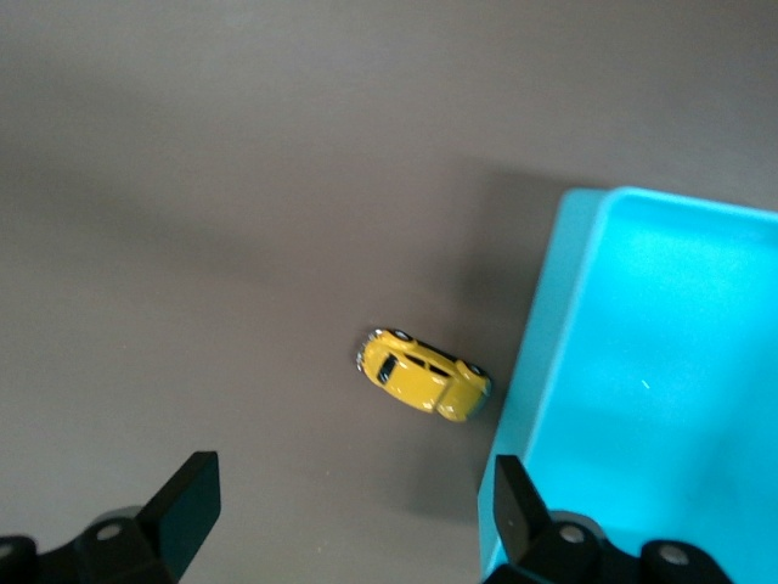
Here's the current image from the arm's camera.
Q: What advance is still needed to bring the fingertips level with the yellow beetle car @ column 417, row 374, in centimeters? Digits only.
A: 20.5
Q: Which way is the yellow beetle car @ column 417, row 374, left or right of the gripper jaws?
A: right
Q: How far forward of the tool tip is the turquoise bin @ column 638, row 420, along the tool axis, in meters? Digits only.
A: 0.233
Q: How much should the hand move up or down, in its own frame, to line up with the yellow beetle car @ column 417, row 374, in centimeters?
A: down: 2.7
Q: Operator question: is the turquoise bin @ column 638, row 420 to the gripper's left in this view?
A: no
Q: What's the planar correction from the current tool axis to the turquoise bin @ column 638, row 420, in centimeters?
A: right: 22.8; down: 7.8
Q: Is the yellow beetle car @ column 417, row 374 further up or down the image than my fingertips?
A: up
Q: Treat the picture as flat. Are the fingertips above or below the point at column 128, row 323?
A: below
